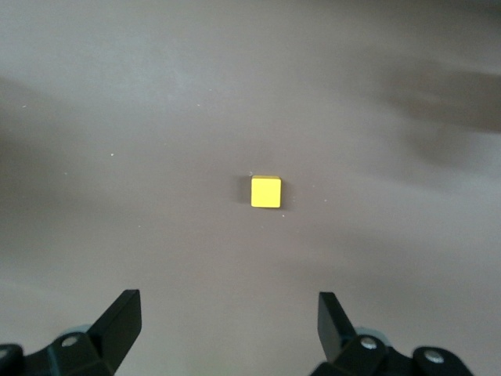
Q1. With the gripper opened to 3 centimetres, will the yellow block near (264, 187) fit between the fingers? True or false?
A1. False

Q2. how far away is the yellow block near (264, 187) from the camera in this shot
No need to be exact. Tell me briefly.
A2. The depth is 52 centimetres.

